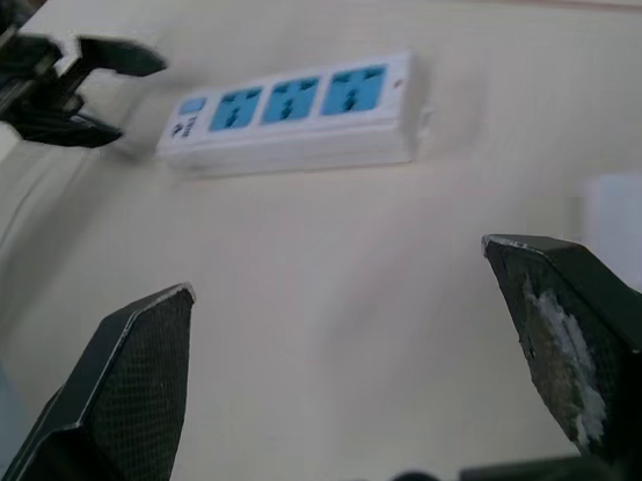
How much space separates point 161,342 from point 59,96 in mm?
346

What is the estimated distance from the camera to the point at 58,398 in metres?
0.061

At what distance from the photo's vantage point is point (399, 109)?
9.57 inches

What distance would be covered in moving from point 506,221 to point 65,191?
37.8 centimetres

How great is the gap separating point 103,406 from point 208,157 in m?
0.258

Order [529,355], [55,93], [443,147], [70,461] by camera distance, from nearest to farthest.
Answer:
[70,461], [529,355], [443,147], [55,93]

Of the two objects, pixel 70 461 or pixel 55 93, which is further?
pixel 55 93

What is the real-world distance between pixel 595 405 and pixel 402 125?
19.6cm

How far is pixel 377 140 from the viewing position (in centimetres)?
25.1

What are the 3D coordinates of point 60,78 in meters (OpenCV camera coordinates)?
(-0.206, -0.128, 0.352)

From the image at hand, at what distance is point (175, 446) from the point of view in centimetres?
7.8

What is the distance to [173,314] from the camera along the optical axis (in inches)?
3.54

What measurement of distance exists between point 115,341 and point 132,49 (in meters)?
0.350

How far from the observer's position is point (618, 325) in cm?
6.2

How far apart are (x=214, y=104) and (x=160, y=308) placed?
9.97 inches

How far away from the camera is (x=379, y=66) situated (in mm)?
264

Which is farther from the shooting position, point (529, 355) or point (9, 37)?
point (9, 37)

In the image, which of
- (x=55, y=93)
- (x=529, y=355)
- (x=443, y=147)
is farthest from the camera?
(x=55, y=93)

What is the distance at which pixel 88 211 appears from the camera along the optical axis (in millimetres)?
382

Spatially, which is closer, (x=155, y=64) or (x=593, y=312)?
(x=593, y=312)

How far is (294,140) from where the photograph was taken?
0.268m

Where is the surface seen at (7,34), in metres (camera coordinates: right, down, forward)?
(-0.211, -0.139, 0.299)

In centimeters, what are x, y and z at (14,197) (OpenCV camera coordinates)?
(-30.7, -4.3, 44.1)
